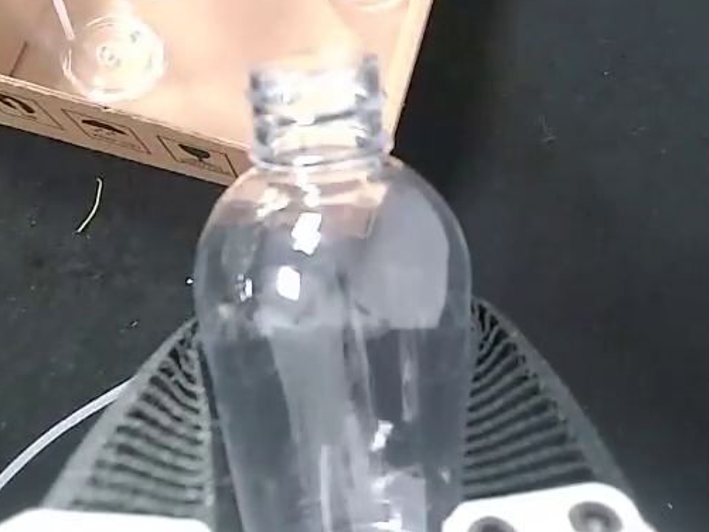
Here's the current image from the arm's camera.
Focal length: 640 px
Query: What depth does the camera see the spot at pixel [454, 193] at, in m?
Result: That's 0.237 m.
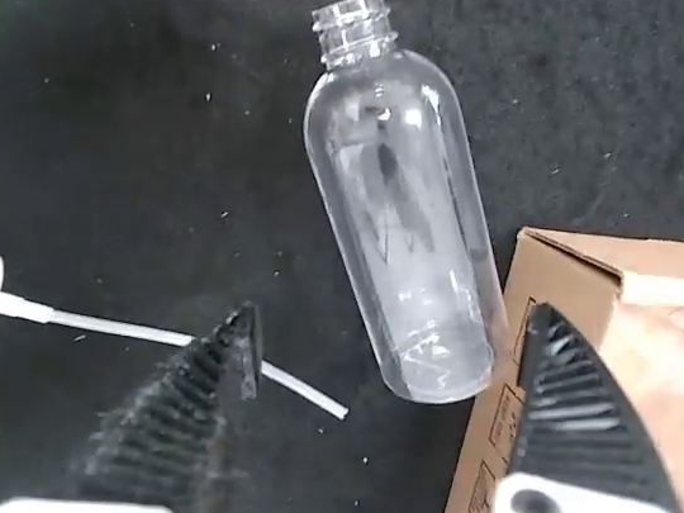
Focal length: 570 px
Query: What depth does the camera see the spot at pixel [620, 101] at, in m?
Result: That's 0.192 m.
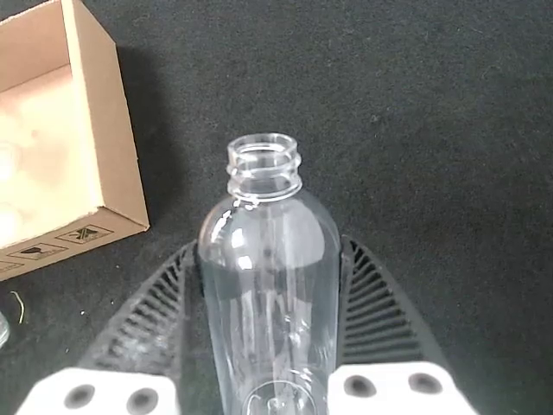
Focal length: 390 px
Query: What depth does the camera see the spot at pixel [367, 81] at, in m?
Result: That's 0.247 m.
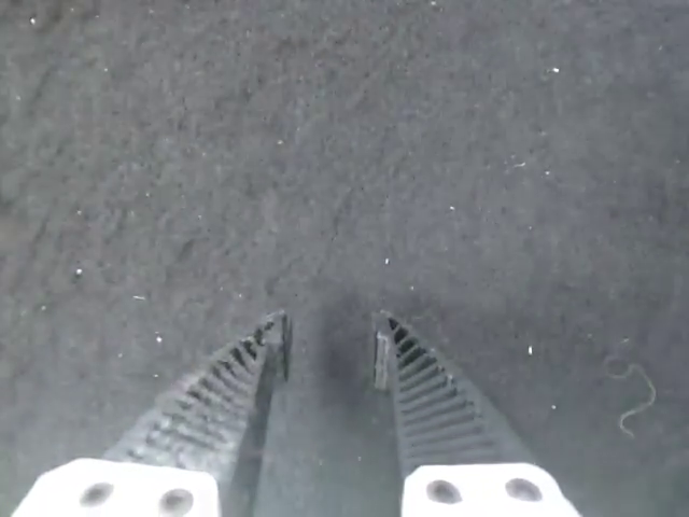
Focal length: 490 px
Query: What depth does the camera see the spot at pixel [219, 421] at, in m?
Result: That's 0.093 m.
